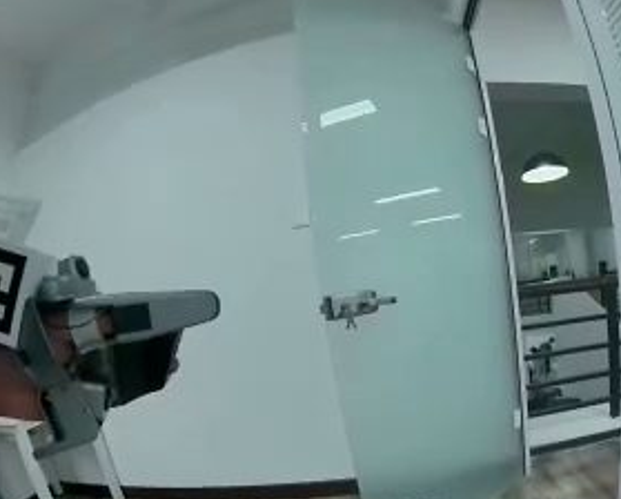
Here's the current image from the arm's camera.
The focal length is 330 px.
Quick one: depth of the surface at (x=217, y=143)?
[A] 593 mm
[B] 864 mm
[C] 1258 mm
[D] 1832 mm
[D]

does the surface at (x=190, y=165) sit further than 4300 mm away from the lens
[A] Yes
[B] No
[B]

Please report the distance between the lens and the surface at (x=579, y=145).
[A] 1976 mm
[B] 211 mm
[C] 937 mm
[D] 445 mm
[A]

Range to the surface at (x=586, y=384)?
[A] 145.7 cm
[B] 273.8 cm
[A]

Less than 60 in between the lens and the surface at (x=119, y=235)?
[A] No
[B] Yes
[A]

